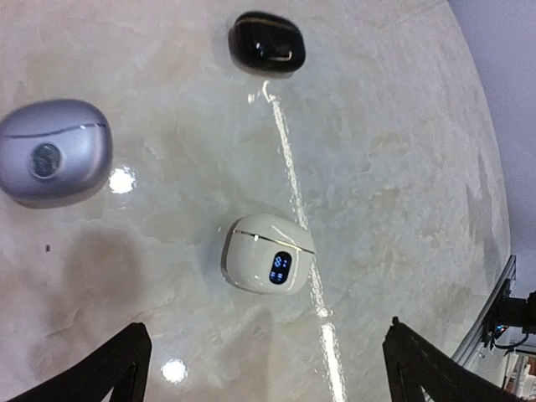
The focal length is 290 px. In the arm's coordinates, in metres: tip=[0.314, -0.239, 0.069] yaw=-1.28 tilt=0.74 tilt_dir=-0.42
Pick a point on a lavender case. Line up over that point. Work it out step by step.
Lavender case: pixel (52, 149)
Where the gripper would land: (201, 298)
Error right in the image ≈ -0.080 m
Error up in the image ≈ 0.073 m
Image right, in the arm's axes = (cos(yaw), sin(yaw)) = (cos(-1.28), sin(-1.28)) = (0.287, -0.958)
Image up, in the arm's axes = (-sin(yaw), cos(yaw)) = (0.958, 0.287)
Move = error right × image right + error up × image up = -0.080 × (0.287, -0.958) + 0.073 × (0.958, 0.287) = (0.047, 0.098) m
New position = tip + move = (0.314, -0.239) + (0.047, 0.098) = (0.361, -0.141) m
Length of the move = √(0.047² + 0.098²) = 0.109 m
Lined up already (within 0.02 m)? 0.109 ≥ 0.02, so no
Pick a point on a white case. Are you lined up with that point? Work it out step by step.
White case: pixel (268, 264)
Where the gripper would land: (201, 298)
Error right in the image ≈ 0.031 m
Error up in the image ≈ 0.022 m
Image right, in the arm's axes = (cos(yaw), sin(yaw)) = (cos(-1.28), sin(-1.28)) = (0.287, -0.958)
Image up, in the arm's axes = (-sin(yaw), cos(yaw)) = (0.958, 0.287)
Move = error right × image right + error up × image up = 0.031 × (0.287, -0.958) + 0.022 × (0.958, 0.287) = (0.030, -0.023) m
New position = tip + move = (0.314, -0.239) + (0.030, -0.023) = (0.344, -0.262) m
Length of the move = √(0.030² + (-0.023)²) = 0.038 m
Lined up (within 0.02 m)? 0.038 ≥ 0.02, so no
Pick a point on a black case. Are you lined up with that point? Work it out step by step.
Black case: pixel (266, 40)
Where the gripper would land: (201, 298)
Error right in the image ≈ 0.031 m
Error up in the image ≈ 0.163 m
Image right, in the arm's axes = (cos(yaw), sin(yaw)) = (cos(-1.28), sin(-1.28)) = (0.287, -0.958)
Image up, in the arm's axes = (-sin(yaw), cos(yaw)) = (0.958, 0.287)
Move = error right × image right + error up × image up = 0.031 × (0.287, -0.958) + 0.163 × (0.958, 0.287) = (0.165, 0.017) m
New position = tip + move = (0.314, -0.239) + (0.165, 0.017) = (0.479, -0.222) m
Length of the move = √(0.165² + 0.017²) = 0.166 m
Lined up (within 0.02 m)? 0.166 ≥ 0.02, so no
